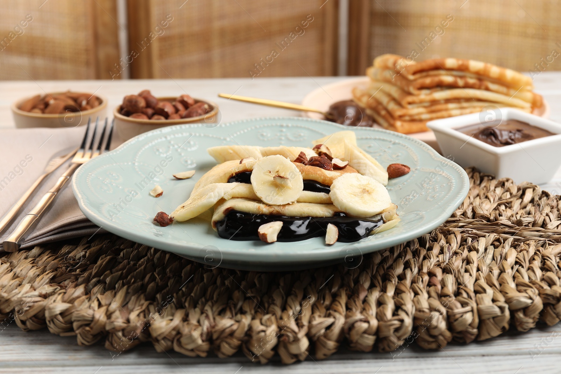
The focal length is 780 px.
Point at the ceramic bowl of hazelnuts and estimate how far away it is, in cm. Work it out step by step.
Pixel: (159, 113)
Endpoints: (114, 116), (217, 107)
Span in pixels = sqrt((217 - 114)^2 + (116 - 107)^2) = 103 px
Actual span ≈ 9.1 cm
Depth = focal length * actual span / span in pixels = 780 * 9.1 / 103 = 68.9 cm
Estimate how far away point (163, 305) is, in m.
0.477
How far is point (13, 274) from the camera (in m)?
0.499
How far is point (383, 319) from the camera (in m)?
0.462
